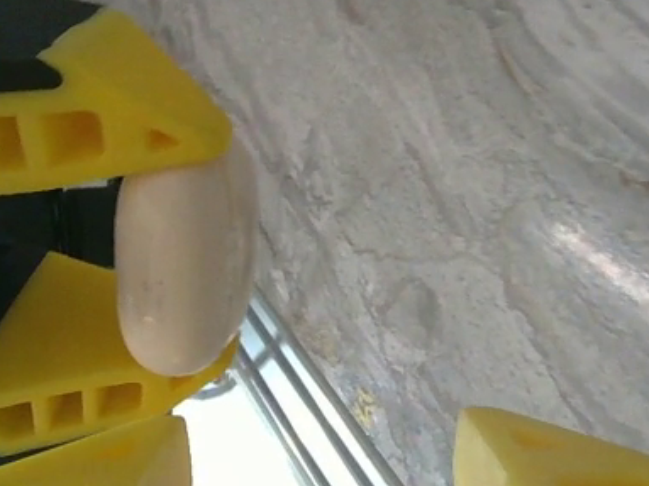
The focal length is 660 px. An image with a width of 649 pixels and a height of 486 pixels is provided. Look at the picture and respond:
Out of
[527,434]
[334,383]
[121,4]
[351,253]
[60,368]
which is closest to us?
[527,434]

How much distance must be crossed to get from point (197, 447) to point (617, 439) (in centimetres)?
34.3

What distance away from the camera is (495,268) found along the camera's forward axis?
0.241 metres

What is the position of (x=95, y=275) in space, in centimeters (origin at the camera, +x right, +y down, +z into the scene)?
(-6.4, 0.9, 18.4)

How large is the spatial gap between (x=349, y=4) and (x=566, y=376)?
180mm

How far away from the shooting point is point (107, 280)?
18.3 cm

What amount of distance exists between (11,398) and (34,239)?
315 millimetres

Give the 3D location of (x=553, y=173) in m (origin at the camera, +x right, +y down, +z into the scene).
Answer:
(0.075, -0.023, 0.215)

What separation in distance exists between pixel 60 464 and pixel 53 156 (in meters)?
0.062

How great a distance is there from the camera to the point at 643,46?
0.610 feet

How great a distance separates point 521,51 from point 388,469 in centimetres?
19.1

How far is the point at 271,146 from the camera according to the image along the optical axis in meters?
0.359

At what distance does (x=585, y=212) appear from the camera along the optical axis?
20.8 centimetres

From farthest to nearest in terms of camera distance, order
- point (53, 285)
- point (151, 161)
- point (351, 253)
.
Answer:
point (351, 253) → point (53, 285) → point (151, 161)

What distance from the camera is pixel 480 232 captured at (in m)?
0.244

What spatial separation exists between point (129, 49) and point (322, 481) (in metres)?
0.280

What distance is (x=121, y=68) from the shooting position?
120mm

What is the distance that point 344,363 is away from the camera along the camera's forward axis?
1.065 feet

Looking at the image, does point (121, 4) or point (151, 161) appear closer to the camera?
point (151, 161)

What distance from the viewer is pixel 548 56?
212mm

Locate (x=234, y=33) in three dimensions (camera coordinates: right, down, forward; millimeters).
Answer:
(-53, -124, 380)

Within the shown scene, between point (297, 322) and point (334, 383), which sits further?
point (297, 322)

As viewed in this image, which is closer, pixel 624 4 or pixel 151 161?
pixel 151 161
